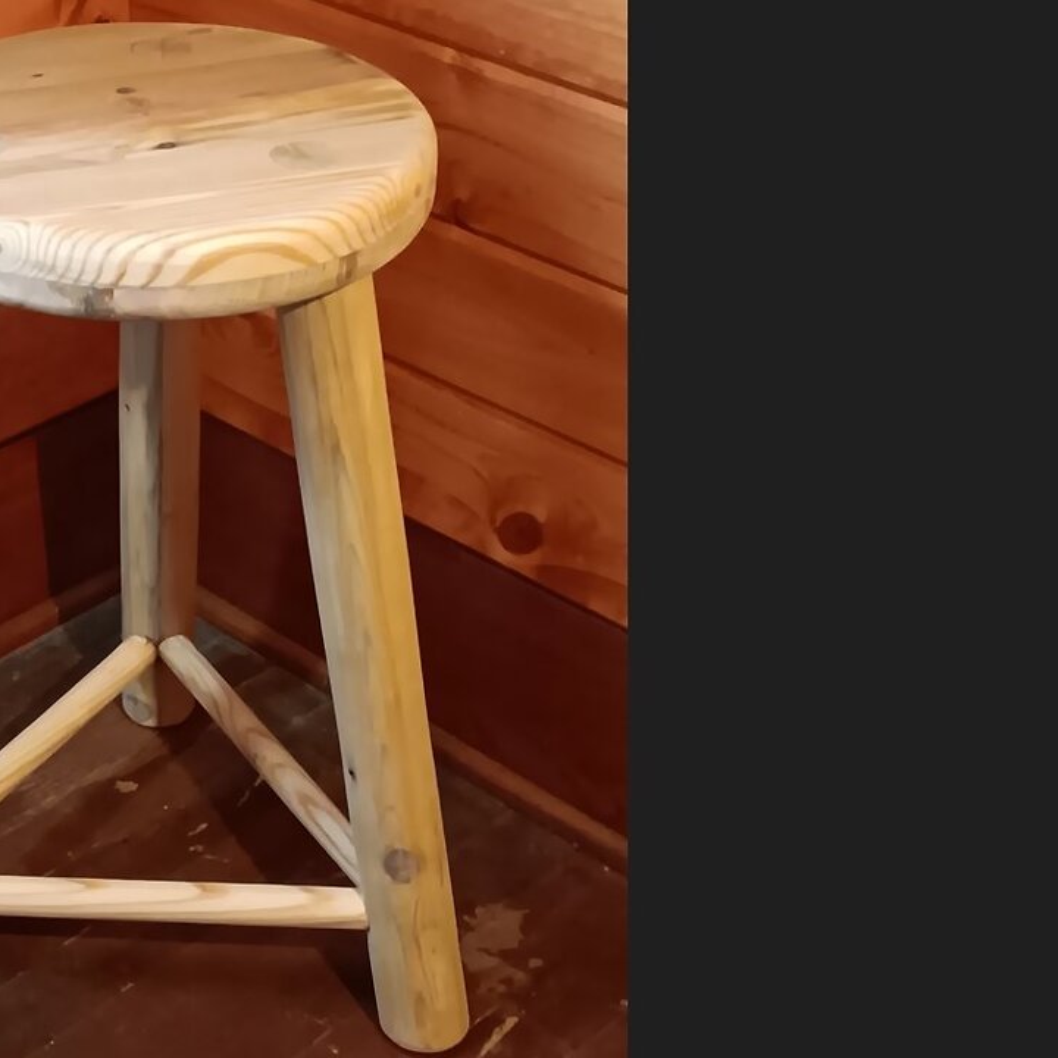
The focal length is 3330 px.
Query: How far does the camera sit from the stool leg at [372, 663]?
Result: It's about 1.95 meters away.
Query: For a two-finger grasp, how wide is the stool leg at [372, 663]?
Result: 0.05 meters wide.
